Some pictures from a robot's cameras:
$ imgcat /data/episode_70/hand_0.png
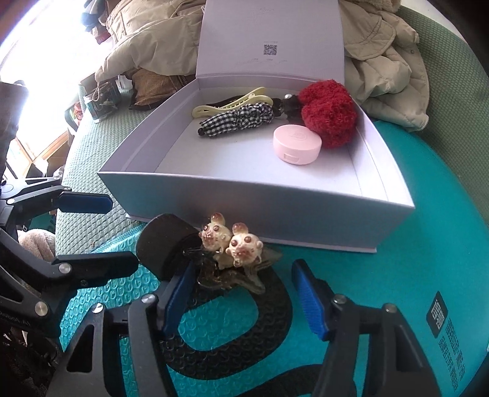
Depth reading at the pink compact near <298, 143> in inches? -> ~6.6 in
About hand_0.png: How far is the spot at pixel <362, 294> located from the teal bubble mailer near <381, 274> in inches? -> ~1.1 in
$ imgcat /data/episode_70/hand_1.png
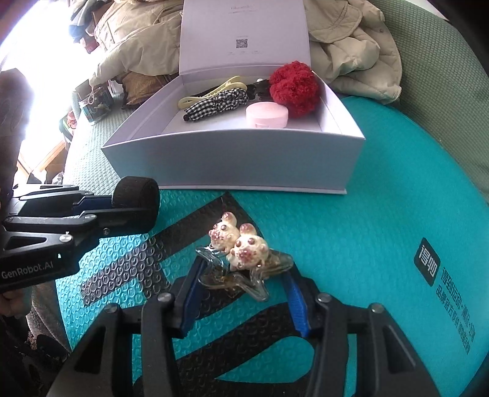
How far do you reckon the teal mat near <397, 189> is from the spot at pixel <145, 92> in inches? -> ~18.8 in
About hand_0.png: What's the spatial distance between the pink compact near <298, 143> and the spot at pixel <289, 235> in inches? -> ~3.7 in
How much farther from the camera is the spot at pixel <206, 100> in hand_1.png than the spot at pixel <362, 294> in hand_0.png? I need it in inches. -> 4.3 in
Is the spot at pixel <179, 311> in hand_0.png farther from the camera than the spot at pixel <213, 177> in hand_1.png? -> No
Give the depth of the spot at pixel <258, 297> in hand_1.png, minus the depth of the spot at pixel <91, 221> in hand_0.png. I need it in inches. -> -2.5 in
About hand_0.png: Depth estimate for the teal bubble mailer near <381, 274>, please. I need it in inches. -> ~4.6 in
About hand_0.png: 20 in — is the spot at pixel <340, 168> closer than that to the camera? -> Yes
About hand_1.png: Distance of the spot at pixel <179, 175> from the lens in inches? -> ~6.1 in
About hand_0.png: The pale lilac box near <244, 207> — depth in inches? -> ~4.3 in
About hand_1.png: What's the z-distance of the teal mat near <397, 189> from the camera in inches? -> ~6.0 in
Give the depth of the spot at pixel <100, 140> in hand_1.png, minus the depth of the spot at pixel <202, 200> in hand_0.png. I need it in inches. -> 6.1 in
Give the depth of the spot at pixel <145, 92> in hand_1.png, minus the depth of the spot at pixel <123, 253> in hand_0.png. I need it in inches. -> 8.6 in
